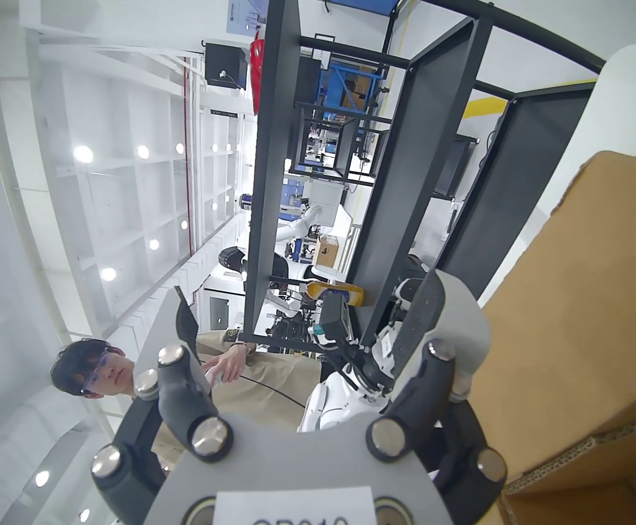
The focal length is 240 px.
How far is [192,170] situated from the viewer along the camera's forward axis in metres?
4.952

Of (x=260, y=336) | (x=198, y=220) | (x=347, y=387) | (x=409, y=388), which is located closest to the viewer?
(x=409, y=388)

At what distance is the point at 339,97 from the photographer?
322.6 cm

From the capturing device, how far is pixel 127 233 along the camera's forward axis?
423.4 cm

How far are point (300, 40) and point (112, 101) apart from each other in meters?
4.747

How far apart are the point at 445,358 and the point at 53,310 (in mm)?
5118

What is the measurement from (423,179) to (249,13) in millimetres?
3798

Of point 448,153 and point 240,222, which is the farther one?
point 240,222

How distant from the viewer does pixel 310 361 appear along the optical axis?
0.848m

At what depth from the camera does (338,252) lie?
67.53 inches

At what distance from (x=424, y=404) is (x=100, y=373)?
971 mm

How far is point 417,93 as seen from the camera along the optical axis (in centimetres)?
60.5

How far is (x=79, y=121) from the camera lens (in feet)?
10.211

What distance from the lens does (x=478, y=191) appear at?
2.701 feet

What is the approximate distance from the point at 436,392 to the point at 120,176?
17.456 ft

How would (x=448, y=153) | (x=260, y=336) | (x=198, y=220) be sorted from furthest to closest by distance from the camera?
(x=198, y=220) → (x=260, y=336) → (x=448, y=153)

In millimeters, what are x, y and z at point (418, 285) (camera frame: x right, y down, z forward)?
(146, 36, 338)

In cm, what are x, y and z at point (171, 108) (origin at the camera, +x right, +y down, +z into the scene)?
(-284.7, -304.5, 456.5)

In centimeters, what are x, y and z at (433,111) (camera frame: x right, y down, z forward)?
(25.6, -32.3, 49.8)

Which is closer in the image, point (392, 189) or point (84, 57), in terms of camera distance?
point (392, 189)

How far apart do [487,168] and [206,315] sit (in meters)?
5.468

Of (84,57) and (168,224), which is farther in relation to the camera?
(168,224)

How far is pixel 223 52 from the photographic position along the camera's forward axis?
3.034 meters
